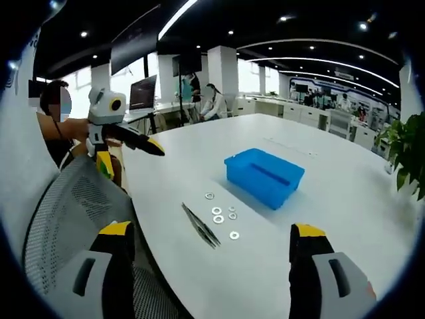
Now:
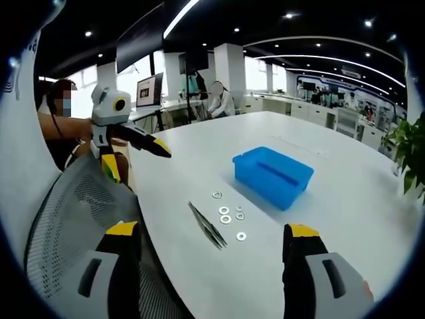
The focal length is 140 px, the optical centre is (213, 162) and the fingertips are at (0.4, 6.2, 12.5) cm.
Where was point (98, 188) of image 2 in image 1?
[94, 190]
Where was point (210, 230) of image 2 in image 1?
[203, 229]
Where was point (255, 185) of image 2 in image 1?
[247, 186]
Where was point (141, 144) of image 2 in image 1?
[135, 143]
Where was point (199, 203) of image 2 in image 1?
[192, 204]
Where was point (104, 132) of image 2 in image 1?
[100, 131]
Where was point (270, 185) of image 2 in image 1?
[261, 185]
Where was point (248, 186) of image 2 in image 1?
[240, 187]
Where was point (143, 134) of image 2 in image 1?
[137, 134]
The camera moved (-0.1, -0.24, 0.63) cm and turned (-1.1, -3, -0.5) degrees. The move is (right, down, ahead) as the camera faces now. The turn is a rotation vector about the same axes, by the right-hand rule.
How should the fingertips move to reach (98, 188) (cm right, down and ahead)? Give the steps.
Match in image 1: (94, 190)
Lens distortion: too large to triangulate
Depth ≈ 20.2 cm
Right of the camera ≈ -22.5 cm
Down from the camera ≈ 5.1 cm
From the fingertips = (right, down, depth) − fingertips = (-22.5, 5.1, 20.2) − (0.4, 6.2, 12.5) = (-22.9, -1.1, 7.7) cm
Between the fingers? no
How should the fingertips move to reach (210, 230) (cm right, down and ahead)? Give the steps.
Match in image 1: (203, 229)
Lens distortion: small
With the camera's turn undone = (203, 229) rotated by (1.1, 3, 0.5) degrees = (210, 226)
Disparity in y = 226 − 230 = -4 px, too small to triangulate
Depth ≈ 22.0 cm
Right of the camera ≈ -0.6 cm
Down from the camera ≈ 11.6 cm
From the fingertips = (right, down, depth) − fingertips = (-0.6, 11.6, 22.0) − (0.4, 6.2, 12.5) = (-1.0, 5.4, 9.5) cm
Between the fingers? no
